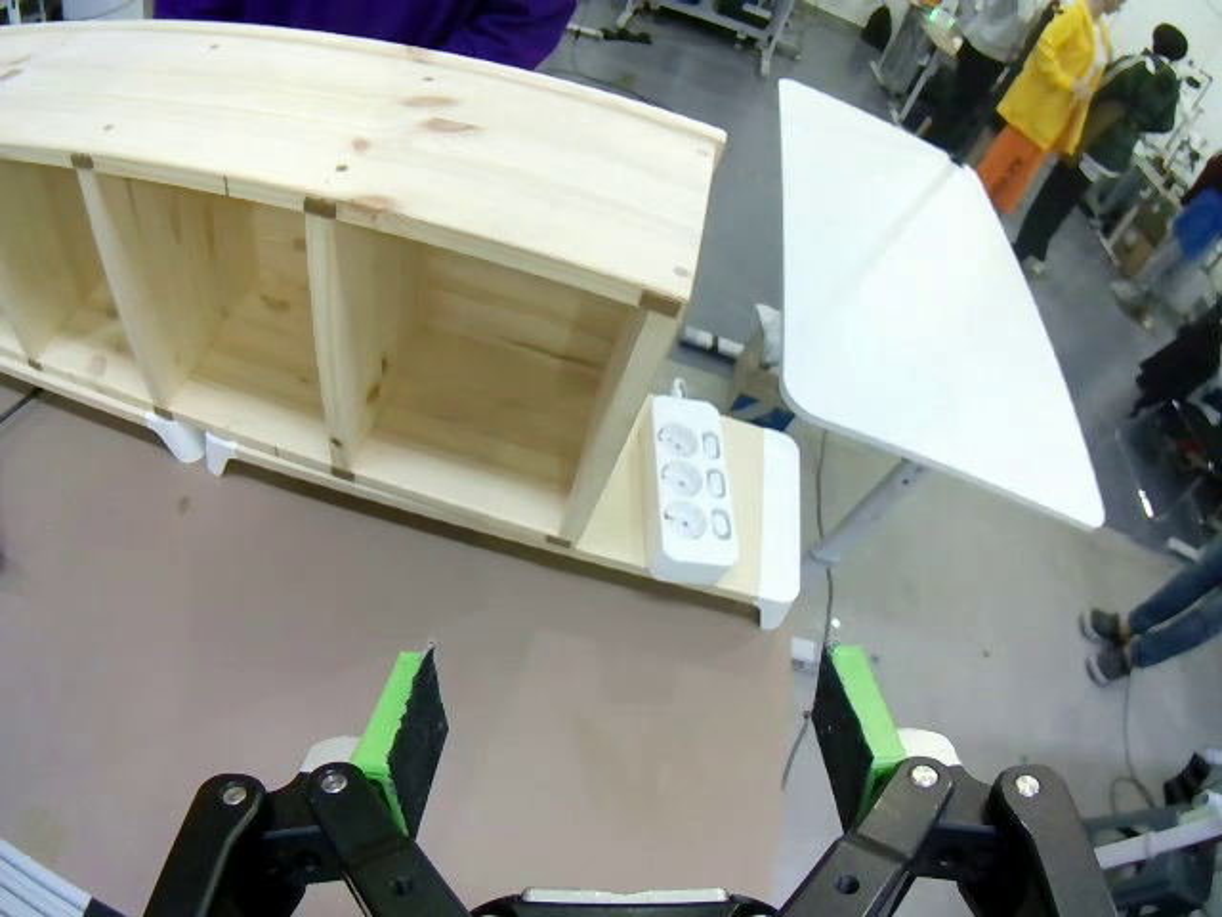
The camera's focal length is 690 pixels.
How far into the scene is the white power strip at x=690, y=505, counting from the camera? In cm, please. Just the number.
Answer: 58.4
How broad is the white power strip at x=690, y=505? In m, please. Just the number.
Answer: 0.075
